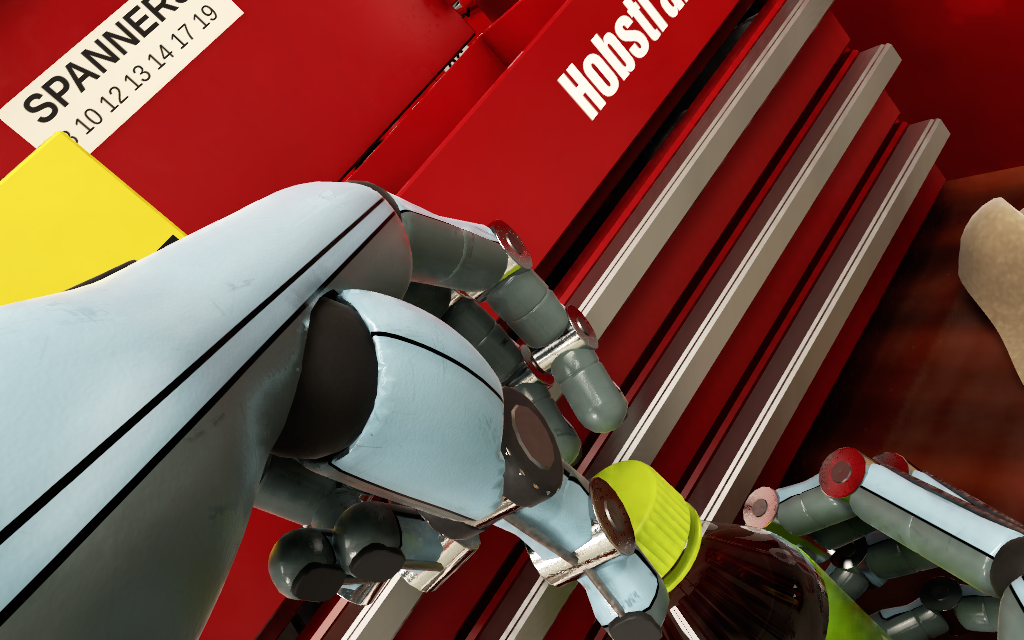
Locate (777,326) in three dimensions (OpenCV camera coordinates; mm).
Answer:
(128, 3, 360)

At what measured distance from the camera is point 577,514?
154 millimetres

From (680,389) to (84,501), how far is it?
0.27 meters

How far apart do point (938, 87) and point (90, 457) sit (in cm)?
59.3

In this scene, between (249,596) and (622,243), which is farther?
(622,243)

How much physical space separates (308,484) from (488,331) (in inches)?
2.77

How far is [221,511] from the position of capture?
0.241 feet

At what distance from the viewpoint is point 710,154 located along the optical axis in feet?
1.03

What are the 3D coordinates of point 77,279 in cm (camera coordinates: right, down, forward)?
(-13.6, -1.3, 23.3)

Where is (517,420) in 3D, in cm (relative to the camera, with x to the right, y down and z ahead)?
(0.1, 1.9, 14.0)

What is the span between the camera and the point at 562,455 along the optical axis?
0.710 ft

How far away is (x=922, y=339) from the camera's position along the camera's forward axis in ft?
1.23

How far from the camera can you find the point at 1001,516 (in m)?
0.22

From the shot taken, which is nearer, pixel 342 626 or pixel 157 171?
pixel 342 626

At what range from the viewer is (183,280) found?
90mm

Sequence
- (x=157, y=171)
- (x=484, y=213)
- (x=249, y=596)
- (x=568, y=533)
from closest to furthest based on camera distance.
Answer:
(x=568, y=533) → (x=249, y=596) → (x=484, y=213) → (x=157, y=171)

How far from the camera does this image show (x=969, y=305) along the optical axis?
0.37 metres

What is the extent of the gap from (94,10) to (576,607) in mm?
459

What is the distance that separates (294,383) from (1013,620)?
0.554 feet

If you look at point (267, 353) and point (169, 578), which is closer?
point (169, 578)

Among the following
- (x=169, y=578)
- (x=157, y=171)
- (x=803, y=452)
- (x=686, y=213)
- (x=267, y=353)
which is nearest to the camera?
(x=169, y=578)

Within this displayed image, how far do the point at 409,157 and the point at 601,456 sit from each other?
33.2 centimetres

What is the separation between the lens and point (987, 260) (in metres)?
0.34
